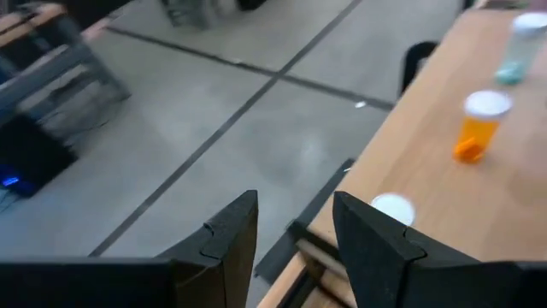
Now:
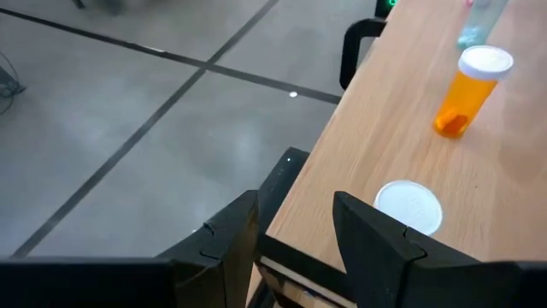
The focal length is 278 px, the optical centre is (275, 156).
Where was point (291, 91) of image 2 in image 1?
[358, 101]
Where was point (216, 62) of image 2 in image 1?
[287, 72]
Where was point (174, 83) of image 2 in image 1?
[248, 91]
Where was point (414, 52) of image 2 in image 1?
[450, 84]
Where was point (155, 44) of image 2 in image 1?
[234, 56]
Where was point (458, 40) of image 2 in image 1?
[498, 73]
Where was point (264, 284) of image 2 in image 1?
[305, 272]
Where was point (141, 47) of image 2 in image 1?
[222, 59]
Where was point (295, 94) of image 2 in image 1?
[361, 105]
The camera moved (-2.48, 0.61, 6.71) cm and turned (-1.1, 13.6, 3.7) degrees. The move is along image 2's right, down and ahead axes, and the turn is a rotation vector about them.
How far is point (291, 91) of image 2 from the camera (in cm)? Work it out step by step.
In image 1: (358, 101)
Lens distortion: small
Without the rotation = (358, 101) rotated by (1.1, -13.6, -3.7) degrees = (286, 95)
Parallax in x = 286 - 291 = -5 px, too small to triangulate
Estimated depth ≈ 174.6 cm
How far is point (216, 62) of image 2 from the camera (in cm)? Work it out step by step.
In image 1: (287, 72)
Lens distortion: small
Without the rotation = (287, 72) rotated by (1.1, -13.6, -3.7) degrees = (214, 66)
Parallax in y = 66 - 62 = 4 px, too small to triangulate
Estimated depth ≈ 201.1 cm
